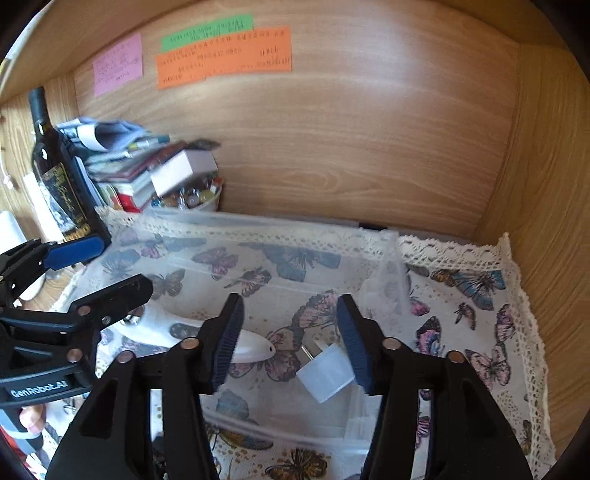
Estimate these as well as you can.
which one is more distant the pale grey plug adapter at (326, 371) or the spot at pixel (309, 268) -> The spot at pixel (309, 268).
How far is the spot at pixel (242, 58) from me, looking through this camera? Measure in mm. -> Around 210mm.
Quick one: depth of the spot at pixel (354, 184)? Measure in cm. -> Around 30.0cm.
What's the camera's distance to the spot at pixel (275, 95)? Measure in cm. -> Around 24.0cm.
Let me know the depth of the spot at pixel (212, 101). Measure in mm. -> Around 255mm.
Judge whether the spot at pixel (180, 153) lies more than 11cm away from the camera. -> Yes.
